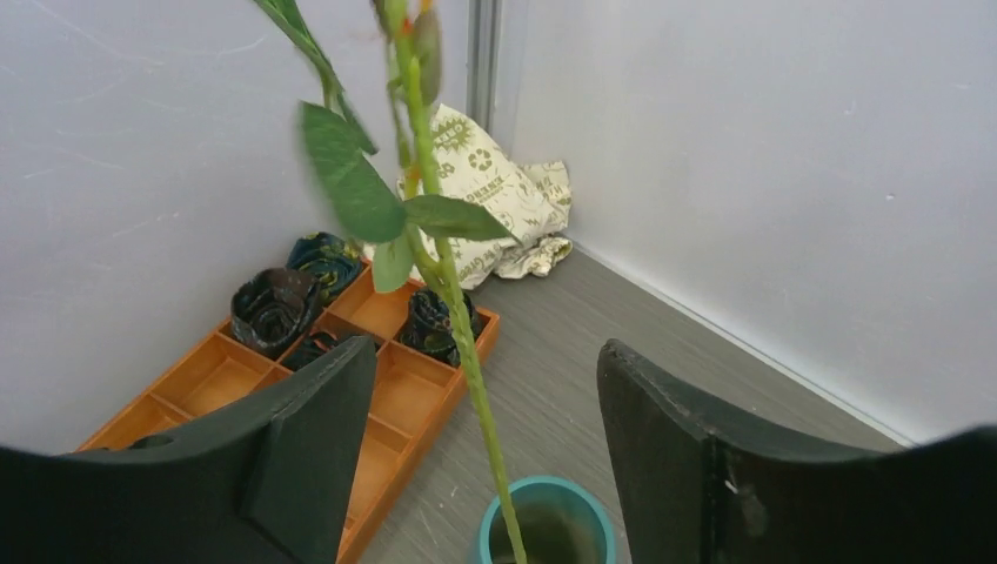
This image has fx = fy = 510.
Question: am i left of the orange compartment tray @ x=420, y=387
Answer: no

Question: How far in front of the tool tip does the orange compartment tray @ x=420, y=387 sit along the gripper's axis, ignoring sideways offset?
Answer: Close to 193 mm.

